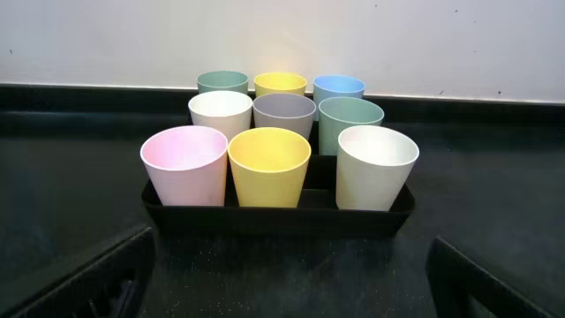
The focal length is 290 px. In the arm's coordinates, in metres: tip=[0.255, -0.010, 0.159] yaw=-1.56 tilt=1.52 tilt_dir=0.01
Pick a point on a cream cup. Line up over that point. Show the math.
Cream cup: pixel (376, 166)
Where the gripper would land: below the image
Offset right in the image ≈ 0.077 m
Offset up in the image ≈ 0.144 m
Image right, in the arm's axes = (cos(yaw), sin(yaw)) = (cos(-1.56), sin(-1.56)) = (0.011, -1.000)
Image up, in the arm's axes = (-sin(yaw), cos(yaw)) = (1.000, 0.011)
Move = offset right · image right + offset up · image up = 0.077 · (0.011, -1.000) + 0.144 · (1.000, 0.011) = (0.145, -0.075) m
Target = tip + move = (0.255, -0.010) + (0.145, -0.075) = (0.400, -0.085) m
Distance to move = √(0.145² + (-0.075)²) = 0.163 m
Lined up already (within 0.02 m)? 0.163 ≥ 0.02, so no
